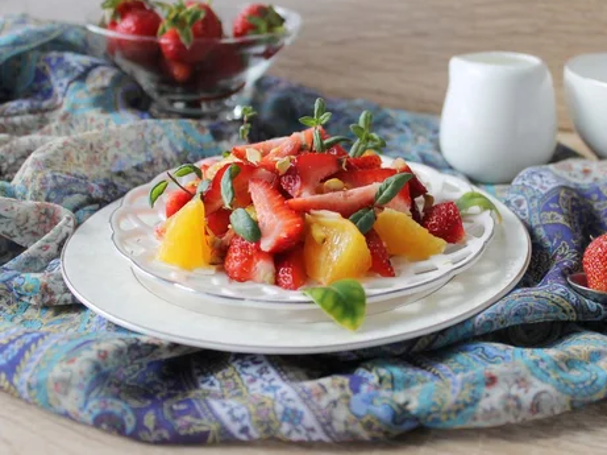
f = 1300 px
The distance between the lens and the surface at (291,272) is 633 millimeters.
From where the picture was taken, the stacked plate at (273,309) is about 622 millimeters away.
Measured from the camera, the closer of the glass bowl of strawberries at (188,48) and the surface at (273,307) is the surface at (273,307).
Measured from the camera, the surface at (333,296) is 602 millimeters away.
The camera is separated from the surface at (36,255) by 704 millimeters.
